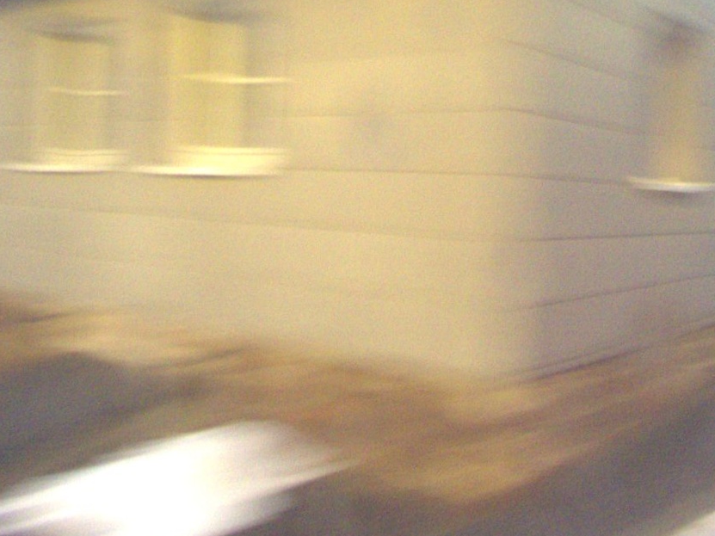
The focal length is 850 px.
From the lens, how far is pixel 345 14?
13.5 ft

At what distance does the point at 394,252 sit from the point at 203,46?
2.01 metres

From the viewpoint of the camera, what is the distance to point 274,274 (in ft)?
14.8

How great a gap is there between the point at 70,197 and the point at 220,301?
1.65 meters

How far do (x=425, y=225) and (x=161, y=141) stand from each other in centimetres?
200

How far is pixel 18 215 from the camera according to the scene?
620cm

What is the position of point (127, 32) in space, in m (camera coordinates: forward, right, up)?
(5.31, -1.43, 1.42)

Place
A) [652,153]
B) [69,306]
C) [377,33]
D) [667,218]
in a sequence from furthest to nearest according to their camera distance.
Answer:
[69,306], [667,218], [652,153], [377,33]

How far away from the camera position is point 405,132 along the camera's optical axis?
154 inches

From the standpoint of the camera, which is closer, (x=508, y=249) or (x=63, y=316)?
(x=508, y=249)

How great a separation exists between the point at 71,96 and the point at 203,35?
1.50m

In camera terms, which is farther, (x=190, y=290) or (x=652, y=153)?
(x=190, y=290)

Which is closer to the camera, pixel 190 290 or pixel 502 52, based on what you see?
pixel 502 52

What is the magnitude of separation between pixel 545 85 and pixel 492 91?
0.29 meters

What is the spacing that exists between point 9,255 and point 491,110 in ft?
13.5

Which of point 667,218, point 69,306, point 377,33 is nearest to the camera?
point 377,33

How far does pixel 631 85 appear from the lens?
434 cm

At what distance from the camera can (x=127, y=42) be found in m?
5.30

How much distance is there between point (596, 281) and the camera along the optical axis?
413cm

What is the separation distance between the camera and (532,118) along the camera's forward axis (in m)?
3.56

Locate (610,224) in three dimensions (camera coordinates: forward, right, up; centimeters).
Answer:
(421, 127, 21)

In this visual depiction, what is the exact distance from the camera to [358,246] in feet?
13.5

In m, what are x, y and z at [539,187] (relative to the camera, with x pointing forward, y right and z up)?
(3.68, 0.80, 0.34)
